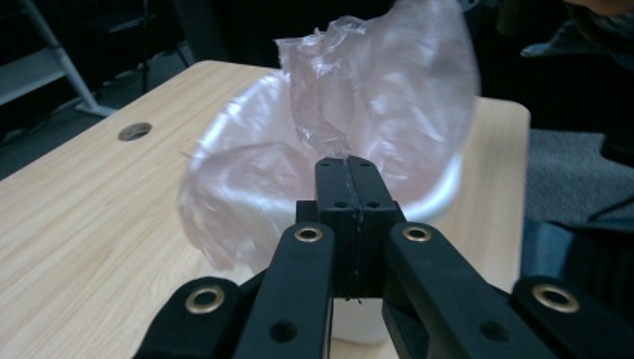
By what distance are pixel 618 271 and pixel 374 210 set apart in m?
0.321

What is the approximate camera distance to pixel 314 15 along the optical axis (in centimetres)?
118.1

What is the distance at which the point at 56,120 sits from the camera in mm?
1821

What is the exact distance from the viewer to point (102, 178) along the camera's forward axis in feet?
1.339

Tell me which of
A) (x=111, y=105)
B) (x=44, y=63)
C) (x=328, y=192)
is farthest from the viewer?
(x=111, y=105)

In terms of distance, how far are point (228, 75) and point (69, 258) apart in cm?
40.1

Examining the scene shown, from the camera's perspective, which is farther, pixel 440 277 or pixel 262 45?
pixel 262 45

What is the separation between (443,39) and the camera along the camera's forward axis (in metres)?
0.164

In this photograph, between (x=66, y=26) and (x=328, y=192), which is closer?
(x=328, y=192)

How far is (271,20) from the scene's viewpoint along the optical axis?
4.258 feet

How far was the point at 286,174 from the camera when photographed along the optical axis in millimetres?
168

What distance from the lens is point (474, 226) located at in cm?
30.4

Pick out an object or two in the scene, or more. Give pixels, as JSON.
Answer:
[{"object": "bag", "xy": [337, 150]}]

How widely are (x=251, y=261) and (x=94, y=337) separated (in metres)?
0.183

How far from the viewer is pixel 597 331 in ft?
0.165

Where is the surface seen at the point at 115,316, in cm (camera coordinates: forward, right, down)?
(27.0, -16.9, 11.4)

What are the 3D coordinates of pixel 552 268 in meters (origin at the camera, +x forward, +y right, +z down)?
(0.318, 0.232, 0.087)

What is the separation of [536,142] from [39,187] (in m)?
1.552
